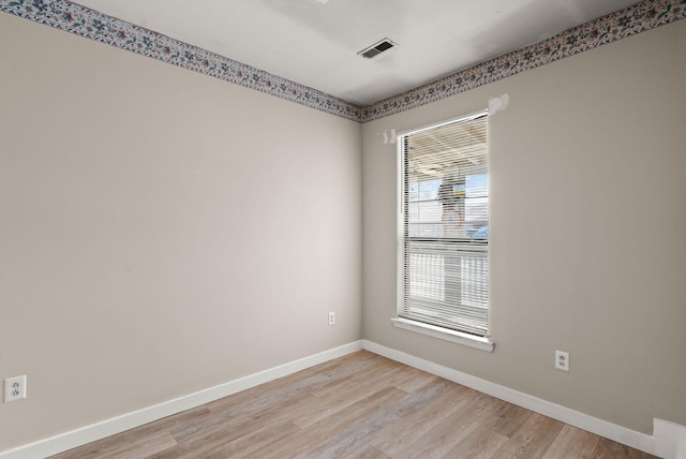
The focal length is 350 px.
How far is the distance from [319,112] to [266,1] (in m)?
1.37

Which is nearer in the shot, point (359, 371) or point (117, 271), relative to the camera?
point (117, 271)

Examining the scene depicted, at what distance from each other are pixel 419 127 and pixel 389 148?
0.39 metres

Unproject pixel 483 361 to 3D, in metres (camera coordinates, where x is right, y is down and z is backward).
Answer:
(1.11, 1.04, -2.73)

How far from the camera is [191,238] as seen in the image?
2508 millimetres

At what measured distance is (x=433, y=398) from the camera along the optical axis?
2639mm

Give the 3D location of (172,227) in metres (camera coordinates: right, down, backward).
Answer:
(-1.19, -0.01, -2.42)

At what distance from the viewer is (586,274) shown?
7.33 feet

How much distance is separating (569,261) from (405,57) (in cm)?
187

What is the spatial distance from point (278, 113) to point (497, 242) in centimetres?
210

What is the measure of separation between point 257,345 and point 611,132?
2.91 m

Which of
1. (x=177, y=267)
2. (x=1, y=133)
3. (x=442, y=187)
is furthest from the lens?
(x=442, y=187)

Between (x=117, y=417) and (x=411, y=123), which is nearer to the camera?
(x=117, y=417)

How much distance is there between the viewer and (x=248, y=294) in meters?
2.81

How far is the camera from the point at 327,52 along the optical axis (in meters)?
2.59

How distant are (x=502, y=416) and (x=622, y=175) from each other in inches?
68.1

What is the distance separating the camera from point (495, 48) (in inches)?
99.7

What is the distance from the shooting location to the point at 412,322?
10.7 feet

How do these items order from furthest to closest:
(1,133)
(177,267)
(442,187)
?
(442,187) > (177,267) > (1,133)

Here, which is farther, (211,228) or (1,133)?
(211,228)

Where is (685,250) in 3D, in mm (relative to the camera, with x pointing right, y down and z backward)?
(1863, 114, -1894)

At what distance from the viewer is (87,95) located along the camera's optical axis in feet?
6.89

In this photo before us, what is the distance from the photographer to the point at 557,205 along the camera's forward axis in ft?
7.73
